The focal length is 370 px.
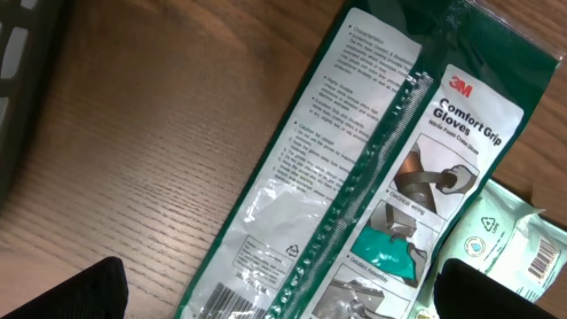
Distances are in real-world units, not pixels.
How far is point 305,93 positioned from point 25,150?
0.183 m

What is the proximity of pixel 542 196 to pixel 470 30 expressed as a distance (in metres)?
0.127

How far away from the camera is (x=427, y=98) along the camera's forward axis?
226 mm

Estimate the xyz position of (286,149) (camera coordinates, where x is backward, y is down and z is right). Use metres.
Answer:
(-0.235, -0.006, 0.002)

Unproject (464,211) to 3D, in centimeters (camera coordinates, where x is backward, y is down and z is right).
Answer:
(-23.8, 3.3, 11.5)

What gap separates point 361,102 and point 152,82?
0.131 m

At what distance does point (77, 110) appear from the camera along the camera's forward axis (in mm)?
233

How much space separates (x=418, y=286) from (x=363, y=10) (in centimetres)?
17.5

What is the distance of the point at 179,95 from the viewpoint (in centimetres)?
23.5

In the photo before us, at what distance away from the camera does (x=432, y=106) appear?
0.226m

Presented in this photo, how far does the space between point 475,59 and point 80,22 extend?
246 mm

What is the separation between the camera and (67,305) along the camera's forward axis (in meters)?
0.074

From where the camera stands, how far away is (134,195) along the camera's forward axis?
24.3 cm

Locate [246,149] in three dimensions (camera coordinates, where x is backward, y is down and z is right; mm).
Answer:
(-242, -6, -24)

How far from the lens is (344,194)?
23.4 centimetres

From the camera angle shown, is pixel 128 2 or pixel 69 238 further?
pixel 69 238

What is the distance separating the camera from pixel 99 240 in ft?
0.809

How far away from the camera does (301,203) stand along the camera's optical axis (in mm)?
237

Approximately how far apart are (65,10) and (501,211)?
0.302 meters
